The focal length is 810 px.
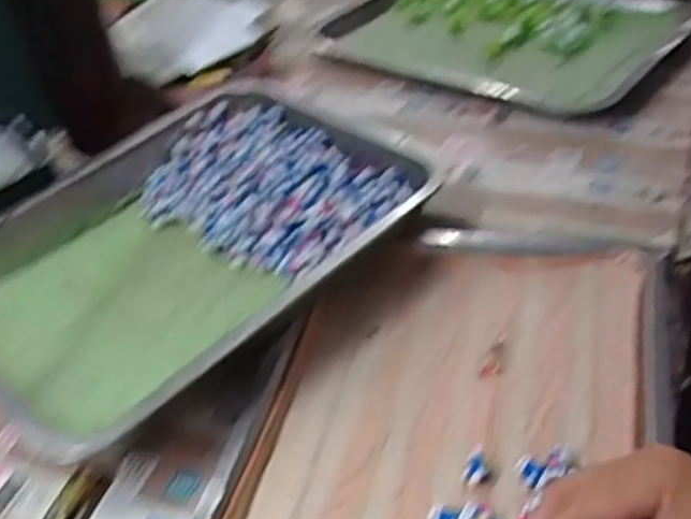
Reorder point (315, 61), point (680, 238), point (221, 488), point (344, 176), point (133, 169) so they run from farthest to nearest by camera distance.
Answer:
1. point (315, 61)
2. point (133, 169)
3. point (344, 176)
4. point (680, 238)
5. point (221, 488)

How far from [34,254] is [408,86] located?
1.169ft

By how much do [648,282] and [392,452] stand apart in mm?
219

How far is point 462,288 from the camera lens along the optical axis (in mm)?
582

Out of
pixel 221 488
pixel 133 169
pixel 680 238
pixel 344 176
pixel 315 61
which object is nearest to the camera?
pixel 221 488

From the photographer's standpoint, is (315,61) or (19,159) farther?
(315,61)

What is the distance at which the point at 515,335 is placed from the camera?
1.779ft

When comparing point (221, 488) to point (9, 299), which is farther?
point (9, 299)

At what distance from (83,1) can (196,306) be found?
0.919 ft

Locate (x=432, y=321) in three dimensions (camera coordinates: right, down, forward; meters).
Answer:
(0.062, 0.044, 0.565)

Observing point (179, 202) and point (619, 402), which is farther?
point (179, 202)

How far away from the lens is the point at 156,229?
66.6cm

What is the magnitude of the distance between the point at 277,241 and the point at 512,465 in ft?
0.799

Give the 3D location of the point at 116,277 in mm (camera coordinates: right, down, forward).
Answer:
(-173, 15, 629)

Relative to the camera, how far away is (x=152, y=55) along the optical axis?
765 mm

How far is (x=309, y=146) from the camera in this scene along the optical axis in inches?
26.57

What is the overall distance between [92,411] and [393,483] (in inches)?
8.16

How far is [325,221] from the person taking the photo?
23.73 inches

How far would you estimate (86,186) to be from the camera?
67.8cm

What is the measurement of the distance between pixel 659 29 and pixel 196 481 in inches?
23.30

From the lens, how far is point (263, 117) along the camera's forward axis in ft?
2.315

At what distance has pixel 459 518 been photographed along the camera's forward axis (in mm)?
427

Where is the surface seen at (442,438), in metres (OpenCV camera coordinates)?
(0.062, 0.114, 0.500)
